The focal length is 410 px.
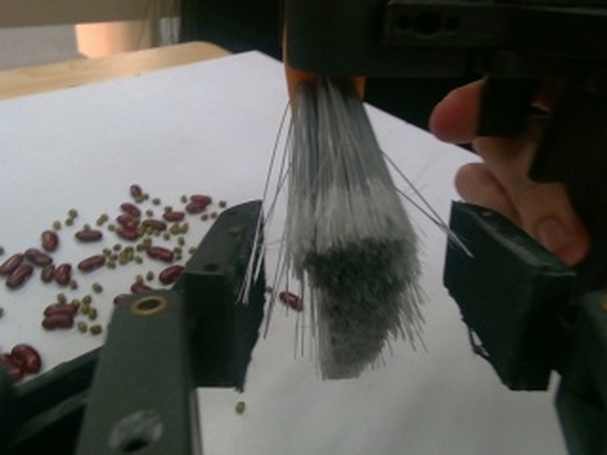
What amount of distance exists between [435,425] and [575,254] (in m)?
0.12

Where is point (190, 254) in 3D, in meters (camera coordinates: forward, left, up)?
(0.267, 0.072, -0.018)

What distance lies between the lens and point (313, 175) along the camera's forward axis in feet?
0.31

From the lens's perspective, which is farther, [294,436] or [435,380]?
[435,380]

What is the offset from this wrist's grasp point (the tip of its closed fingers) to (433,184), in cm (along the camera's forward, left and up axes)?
(29.4, -11.6, 4.4)

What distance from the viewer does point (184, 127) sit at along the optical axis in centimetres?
39.1

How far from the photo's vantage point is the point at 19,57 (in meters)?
1.72

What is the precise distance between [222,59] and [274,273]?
15.19 inches

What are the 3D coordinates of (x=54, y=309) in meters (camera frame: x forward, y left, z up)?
(0.214, 0.128, -0.042)

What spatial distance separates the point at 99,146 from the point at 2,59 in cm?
178.8

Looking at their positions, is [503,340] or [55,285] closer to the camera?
[503,340]

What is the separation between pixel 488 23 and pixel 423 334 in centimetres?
20.9

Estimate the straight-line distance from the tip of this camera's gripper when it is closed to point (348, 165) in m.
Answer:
0.02

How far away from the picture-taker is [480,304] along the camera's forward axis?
0.09 m

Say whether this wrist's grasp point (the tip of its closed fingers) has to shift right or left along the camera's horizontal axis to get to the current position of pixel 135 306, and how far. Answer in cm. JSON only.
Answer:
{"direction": "left", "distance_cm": 4.2}

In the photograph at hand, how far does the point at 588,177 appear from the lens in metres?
0.12

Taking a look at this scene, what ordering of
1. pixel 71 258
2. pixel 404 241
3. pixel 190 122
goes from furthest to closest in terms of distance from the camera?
pixel 190 122 > pixel 71 258 > pixel 404 241

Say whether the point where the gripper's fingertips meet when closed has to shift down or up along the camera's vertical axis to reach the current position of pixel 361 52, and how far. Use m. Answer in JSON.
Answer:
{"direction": "up", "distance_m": 0.037}

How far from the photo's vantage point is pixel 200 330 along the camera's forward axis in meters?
0.08

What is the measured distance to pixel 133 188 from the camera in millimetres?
303

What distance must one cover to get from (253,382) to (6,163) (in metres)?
0.24

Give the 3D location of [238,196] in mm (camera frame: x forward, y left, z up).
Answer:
(326, 51, 25)

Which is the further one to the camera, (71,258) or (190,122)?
(190,122)

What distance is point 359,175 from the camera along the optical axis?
0.09 m

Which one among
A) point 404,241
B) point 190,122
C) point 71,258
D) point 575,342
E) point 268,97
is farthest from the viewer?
point 268,97

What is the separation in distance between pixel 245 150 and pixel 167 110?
96mm

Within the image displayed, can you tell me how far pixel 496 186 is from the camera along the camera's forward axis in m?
0.16
